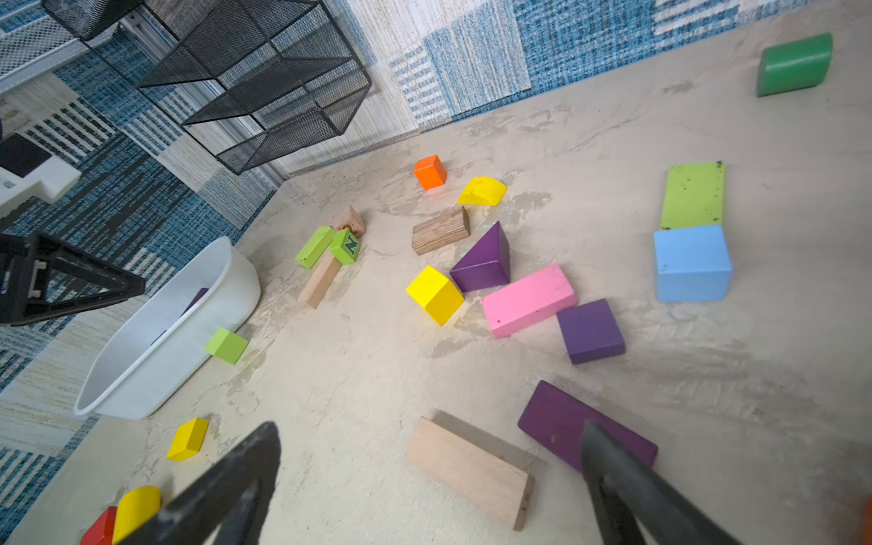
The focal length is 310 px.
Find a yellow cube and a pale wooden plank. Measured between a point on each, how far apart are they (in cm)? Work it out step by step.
Yellow cube: at (434, 295), depth ≈ 24.0 cm
Pale wooden plank: at (472, 472), depth ≈ 17.1 cm
Gap in the image plane ≈ 9.0 cm
Depth gap = 24.0 - 17.1 = 6.9 cm
Total distance = sqrt(gap in the image plane^2 + depth gap^2) = sqrt(9.0^2 + 6.9^2) = 11.3 cm
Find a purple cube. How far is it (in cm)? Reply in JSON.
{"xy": [589, 330], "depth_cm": 18.4}
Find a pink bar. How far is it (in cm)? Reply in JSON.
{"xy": [528, 299], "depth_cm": 21.6}
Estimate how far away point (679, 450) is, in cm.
14.7
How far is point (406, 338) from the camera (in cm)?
27.0
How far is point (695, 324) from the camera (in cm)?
17.3
